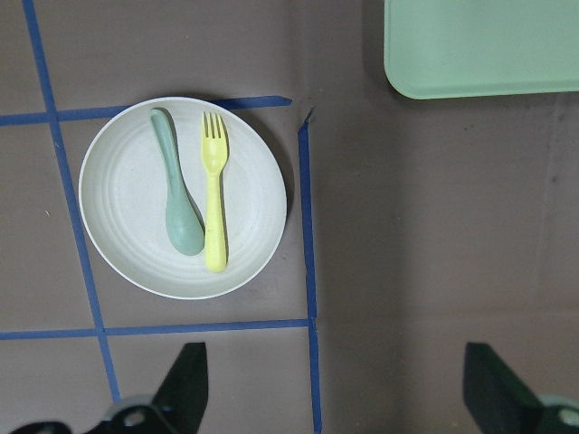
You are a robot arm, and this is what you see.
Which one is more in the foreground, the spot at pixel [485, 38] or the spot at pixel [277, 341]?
the spot at pixel [485, 38]
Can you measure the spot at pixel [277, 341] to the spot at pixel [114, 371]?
19.8 cm
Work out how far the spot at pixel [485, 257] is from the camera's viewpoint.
44.6 cm
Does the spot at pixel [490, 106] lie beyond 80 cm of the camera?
no
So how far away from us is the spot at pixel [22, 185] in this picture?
43.6 cm
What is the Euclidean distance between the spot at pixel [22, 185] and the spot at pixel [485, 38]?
47.6 cm
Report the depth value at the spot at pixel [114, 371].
49.9 cm
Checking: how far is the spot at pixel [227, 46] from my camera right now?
39.2 cm
